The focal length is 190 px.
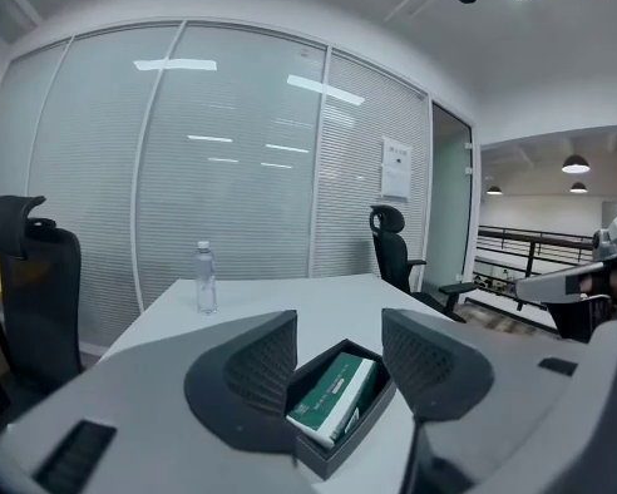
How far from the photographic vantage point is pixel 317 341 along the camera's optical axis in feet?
1.604

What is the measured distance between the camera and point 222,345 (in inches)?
2.48

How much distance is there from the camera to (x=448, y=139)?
1732mm

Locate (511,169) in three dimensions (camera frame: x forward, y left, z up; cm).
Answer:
(194.3, -339.3, 121.9)

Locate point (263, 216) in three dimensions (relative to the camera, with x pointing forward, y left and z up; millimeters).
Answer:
(1117, 267, 179)

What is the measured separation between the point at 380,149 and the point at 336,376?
1.445 m

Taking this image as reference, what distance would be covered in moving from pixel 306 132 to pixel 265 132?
0.859ft

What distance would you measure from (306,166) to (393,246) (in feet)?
2.343

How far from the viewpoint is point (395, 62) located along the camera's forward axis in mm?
1120

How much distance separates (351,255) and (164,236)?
3.915ft

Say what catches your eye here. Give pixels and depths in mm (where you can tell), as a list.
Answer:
- tissue pack (332, 395): 235 mm
- holder (351, 440)
- clear water bottle (206, 277)

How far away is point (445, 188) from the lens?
1872 millimetres

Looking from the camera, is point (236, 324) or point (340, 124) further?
point (340, 124)

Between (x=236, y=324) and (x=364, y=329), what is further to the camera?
(x=364, y=329)

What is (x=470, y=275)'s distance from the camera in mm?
1863

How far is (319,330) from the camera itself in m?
0.541

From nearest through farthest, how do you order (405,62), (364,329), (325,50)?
(364,329) < (325,50) < (405,62)

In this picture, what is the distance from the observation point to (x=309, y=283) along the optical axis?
2.909 feet
